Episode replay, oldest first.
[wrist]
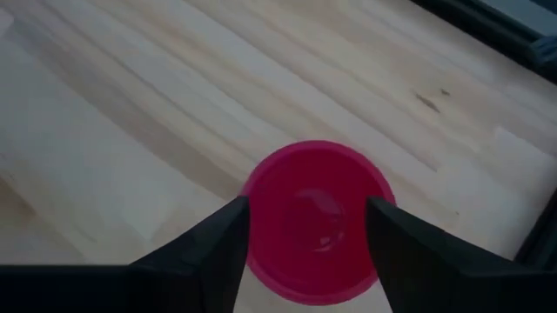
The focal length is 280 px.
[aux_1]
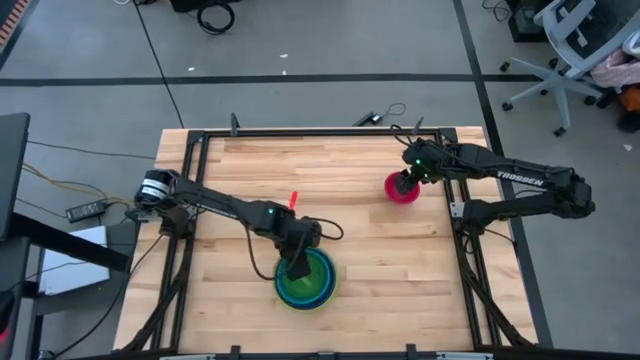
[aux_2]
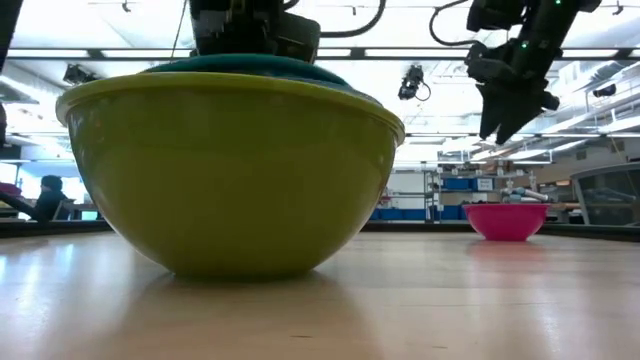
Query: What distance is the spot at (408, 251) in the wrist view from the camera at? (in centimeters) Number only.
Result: 7.4
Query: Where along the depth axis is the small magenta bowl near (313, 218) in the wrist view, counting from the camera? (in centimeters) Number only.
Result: 23.8
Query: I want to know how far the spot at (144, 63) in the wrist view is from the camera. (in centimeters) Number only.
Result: 28.4
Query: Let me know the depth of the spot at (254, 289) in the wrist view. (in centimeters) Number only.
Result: 24.4
